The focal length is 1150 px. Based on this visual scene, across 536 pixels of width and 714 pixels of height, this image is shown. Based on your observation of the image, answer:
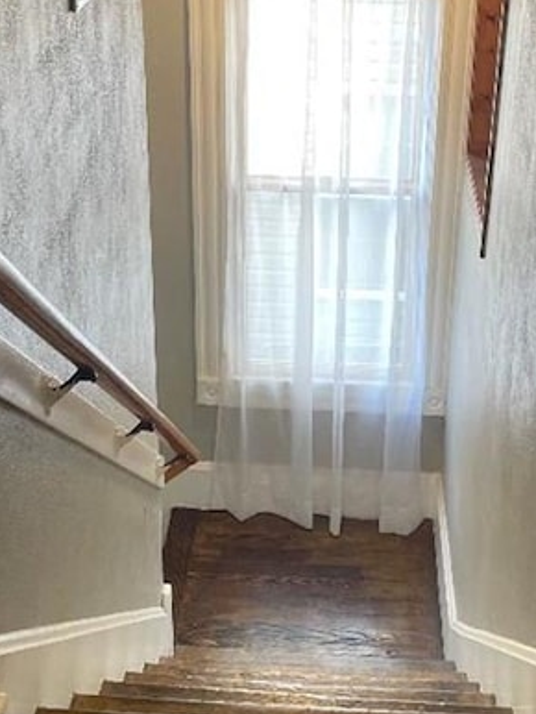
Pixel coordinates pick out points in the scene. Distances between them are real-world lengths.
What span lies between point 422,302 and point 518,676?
1994 millimetres

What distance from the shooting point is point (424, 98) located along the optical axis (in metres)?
4.14

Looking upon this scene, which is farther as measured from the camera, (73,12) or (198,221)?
(198,221)

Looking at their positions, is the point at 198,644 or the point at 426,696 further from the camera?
the point at 198,644

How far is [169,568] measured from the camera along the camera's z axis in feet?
15.8

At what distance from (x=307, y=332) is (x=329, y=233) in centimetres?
42

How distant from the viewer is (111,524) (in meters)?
2.84

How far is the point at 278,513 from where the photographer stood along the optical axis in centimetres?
511

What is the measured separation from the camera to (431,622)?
452 cm

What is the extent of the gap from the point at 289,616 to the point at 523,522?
1998 mm

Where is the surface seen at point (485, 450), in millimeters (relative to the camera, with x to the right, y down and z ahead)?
(641, 269, 3464)

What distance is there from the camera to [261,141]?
4312 mm

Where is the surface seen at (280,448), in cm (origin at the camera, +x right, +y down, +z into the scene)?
(5, 38, 501)

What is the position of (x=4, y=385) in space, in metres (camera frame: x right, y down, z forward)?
(-0.41, 0.04, 1.83)

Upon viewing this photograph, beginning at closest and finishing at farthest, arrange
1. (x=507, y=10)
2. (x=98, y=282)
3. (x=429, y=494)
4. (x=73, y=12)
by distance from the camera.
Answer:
(x=73, y=12) → (x=98, y=282) → (x=507, y=10) → (x=429, y=494)

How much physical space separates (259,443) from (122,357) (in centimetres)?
208

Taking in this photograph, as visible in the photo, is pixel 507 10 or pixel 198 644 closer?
pixel 507 10

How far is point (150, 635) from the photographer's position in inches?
135

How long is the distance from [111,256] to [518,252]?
1.00 meters

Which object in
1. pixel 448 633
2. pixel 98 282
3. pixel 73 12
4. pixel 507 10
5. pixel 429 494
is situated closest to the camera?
pixel 73 12

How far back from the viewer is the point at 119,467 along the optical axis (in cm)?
282

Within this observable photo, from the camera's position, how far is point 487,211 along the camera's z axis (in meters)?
3.52

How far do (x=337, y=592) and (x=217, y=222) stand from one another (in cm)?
153
